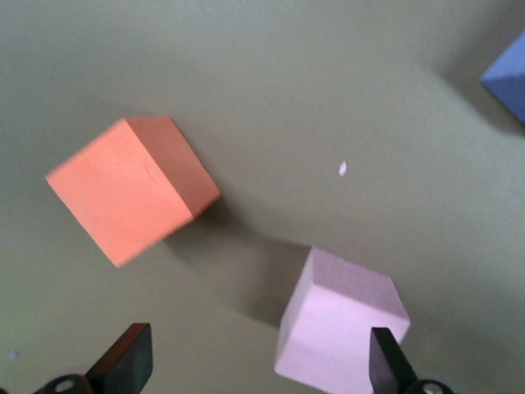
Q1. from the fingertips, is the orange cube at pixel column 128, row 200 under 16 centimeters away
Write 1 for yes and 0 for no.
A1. 1

